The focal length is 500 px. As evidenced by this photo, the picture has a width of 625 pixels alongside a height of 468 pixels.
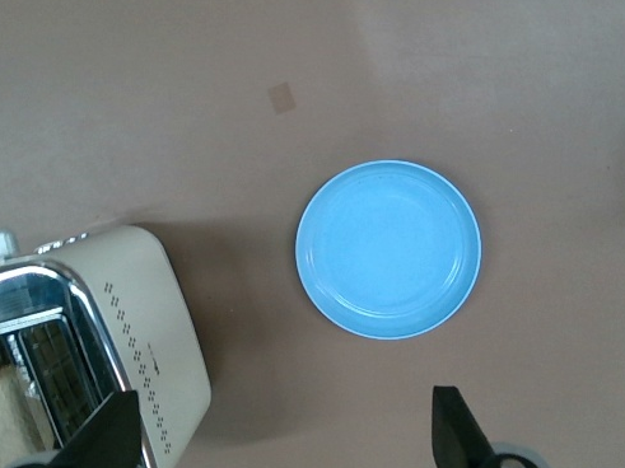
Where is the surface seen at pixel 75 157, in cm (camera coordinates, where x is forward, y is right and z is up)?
(56.9, -27.4, 8.9)

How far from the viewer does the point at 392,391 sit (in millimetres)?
589

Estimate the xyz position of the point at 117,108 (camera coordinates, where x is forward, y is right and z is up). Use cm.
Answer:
(55.4, -22.0, 14.2)

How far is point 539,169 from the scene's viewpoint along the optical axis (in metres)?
0.53

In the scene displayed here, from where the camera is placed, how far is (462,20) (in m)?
0.50

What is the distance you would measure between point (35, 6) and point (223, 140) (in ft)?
0.85

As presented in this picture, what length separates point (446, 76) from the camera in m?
0.52

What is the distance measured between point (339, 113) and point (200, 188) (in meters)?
0.18

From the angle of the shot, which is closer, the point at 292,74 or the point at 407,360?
the point at 292,74

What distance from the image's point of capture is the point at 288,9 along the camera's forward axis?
518mm

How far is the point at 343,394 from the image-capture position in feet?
1.95

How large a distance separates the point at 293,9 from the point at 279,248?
0.26 m

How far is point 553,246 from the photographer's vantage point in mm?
540

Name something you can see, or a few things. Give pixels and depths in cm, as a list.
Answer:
- toaster (158,322): 49.9 cm

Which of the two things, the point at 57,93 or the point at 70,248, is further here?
the point at 57,93

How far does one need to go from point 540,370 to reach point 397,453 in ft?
0.64

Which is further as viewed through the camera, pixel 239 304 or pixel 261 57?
pixel 239 304

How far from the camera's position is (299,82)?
531 millimetres
